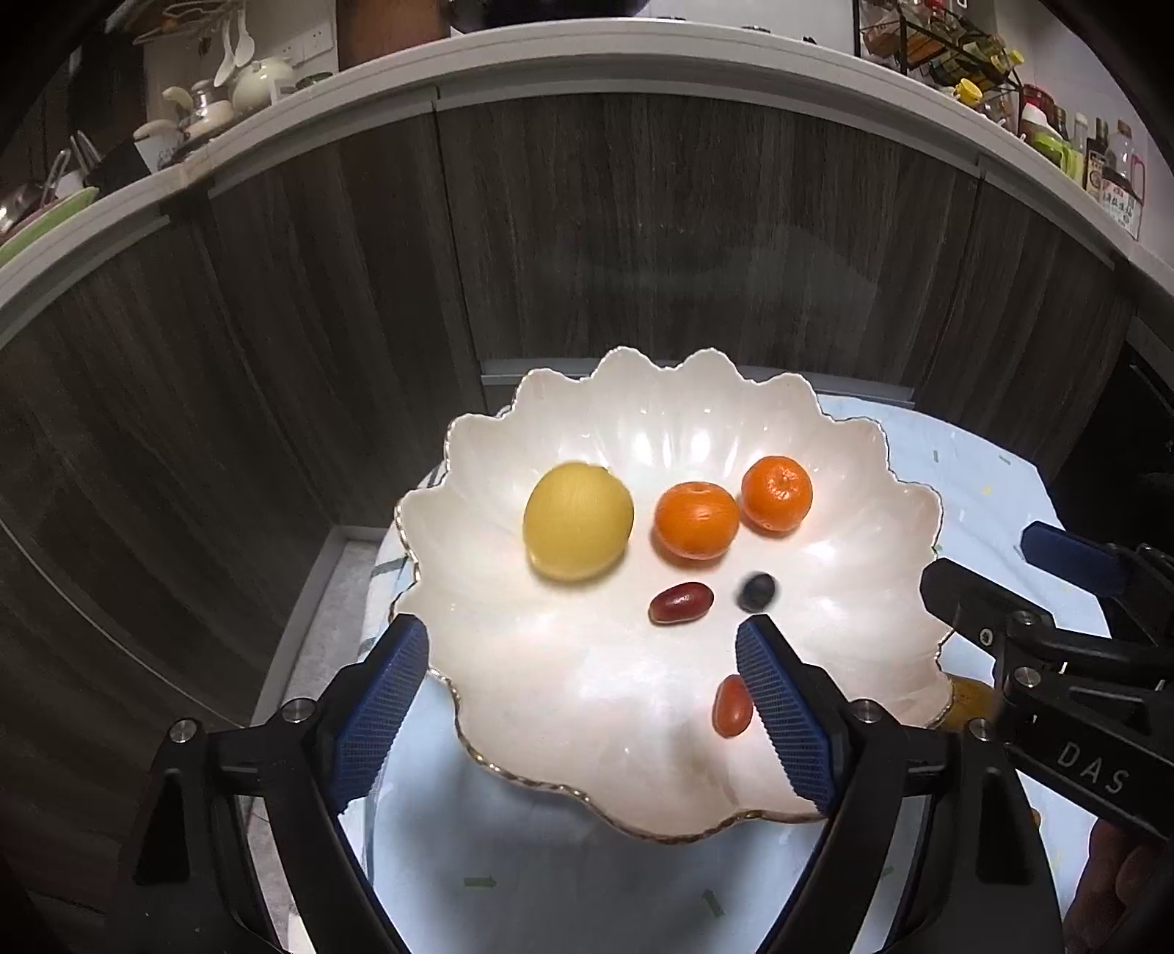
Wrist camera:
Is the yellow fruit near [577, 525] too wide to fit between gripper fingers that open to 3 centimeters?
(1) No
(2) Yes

2

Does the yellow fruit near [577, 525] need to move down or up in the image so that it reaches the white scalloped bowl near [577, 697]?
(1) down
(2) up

1

